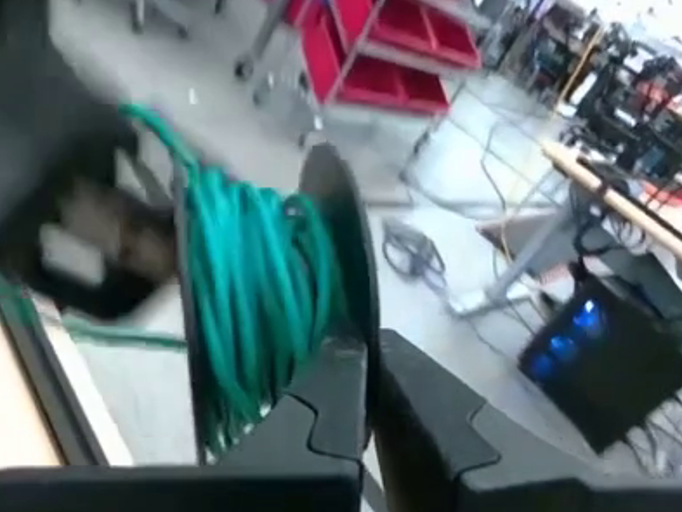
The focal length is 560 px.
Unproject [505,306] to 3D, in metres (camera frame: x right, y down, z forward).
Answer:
(0.767, 0.235, 2.671)

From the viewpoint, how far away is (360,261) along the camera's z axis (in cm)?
11.1

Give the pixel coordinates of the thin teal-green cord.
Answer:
[252, 292]

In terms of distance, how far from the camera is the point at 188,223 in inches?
4.67

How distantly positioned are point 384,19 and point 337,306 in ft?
9.81

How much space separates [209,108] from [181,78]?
277 mm

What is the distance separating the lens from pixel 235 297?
114 millimetres

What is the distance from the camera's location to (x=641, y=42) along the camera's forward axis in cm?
470.9

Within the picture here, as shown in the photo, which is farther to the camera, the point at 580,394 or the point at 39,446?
the point at 580,394

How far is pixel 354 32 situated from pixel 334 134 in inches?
28.17

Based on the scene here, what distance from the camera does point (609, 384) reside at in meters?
2.09

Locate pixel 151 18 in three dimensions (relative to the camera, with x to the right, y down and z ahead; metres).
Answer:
(-1.149, -1.440, 3.335)

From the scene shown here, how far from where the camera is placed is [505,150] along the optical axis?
4.65 meters

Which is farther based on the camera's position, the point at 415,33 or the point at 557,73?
the point at 557,73

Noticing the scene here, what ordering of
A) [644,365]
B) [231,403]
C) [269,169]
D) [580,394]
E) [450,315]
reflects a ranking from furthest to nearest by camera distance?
1. [269,169]
2. [450,315]
3. [580,394]
4. [644,365]
5. [231,403]

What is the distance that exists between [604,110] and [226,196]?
2.50m

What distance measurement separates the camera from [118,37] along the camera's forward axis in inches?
113.83

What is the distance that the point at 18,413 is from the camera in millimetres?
359
